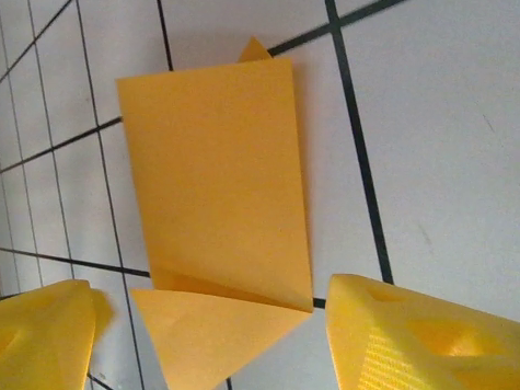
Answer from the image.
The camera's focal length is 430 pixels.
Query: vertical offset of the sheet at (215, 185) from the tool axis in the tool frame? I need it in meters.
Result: 0.033 m down.
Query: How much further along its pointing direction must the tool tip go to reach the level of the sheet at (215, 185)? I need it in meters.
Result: 0.097 m forward.
